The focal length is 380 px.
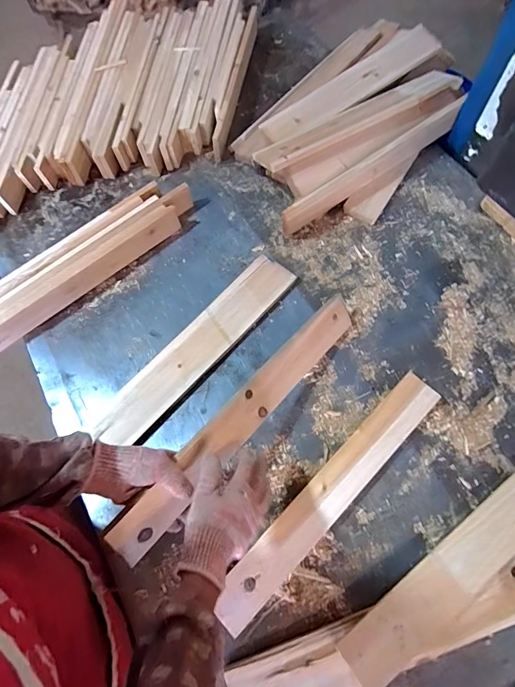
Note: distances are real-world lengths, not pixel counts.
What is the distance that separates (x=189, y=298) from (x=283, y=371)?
10.39 inches

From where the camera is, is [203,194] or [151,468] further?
[203,194]

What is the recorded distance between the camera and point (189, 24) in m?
0.961

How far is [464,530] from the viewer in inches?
22.36

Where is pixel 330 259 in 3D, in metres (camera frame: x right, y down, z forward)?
(0.149, -0.172, 0.773)

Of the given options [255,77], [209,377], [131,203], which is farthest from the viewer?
[255,77]

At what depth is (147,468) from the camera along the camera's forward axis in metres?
0.473

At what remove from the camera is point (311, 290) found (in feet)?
2.461

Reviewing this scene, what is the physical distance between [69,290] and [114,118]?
1.411ft

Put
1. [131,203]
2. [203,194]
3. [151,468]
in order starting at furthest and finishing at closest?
[203,194]
[131,203]
[151,468]

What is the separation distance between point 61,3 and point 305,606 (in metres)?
2.606

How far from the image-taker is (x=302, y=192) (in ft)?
2.452

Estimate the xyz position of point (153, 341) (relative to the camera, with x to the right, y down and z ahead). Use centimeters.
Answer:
(-20.0, -0.4, 72.8)

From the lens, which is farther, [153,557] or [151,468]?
[153,557]

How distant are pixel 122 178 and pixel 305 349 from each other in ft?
2.027

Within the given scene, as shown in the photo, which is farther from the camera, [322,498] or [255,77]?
[255,77]

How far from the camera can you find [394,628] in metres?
0.515

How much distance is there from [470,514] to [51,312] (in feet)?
2.676

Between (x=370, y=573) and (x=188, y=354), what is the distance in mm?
462

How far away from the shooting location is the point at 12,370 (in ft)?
4.897

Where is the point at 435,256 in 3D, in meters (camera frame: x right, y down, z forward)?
(0.357, -0.174, 0.759)

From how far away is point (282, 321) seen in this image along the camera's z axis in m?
0.733

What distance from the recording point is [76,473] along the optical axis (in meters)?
0.431
